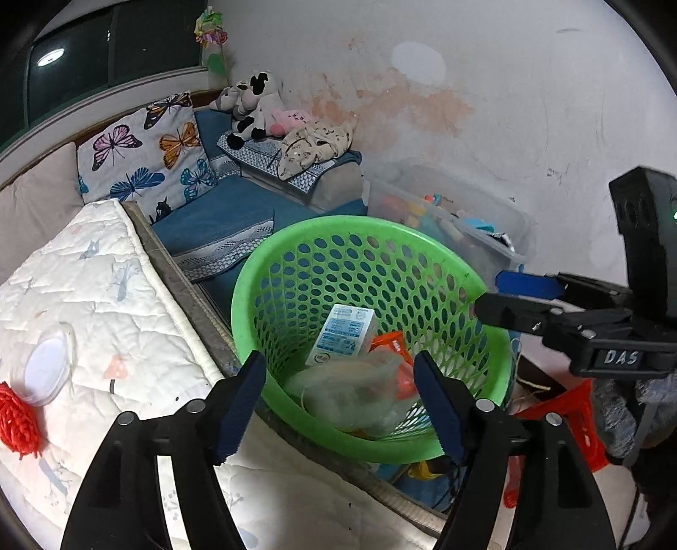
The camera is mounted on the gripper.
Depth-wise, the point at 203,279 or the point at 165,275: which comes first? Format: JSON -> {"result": "point at 165,275"}
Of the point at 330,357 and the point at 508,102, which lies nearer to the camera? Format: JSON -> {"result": "point at 330,357"}
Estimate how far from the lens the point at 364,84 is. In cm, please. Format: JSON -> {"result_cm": 72.1}
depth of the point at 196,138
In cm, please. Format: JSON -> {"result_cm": 86.6}
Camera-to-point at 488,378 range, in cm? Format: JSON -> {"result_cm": 20.6}
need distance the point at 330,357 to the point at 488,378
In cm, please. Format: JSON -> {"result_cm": 19.3}
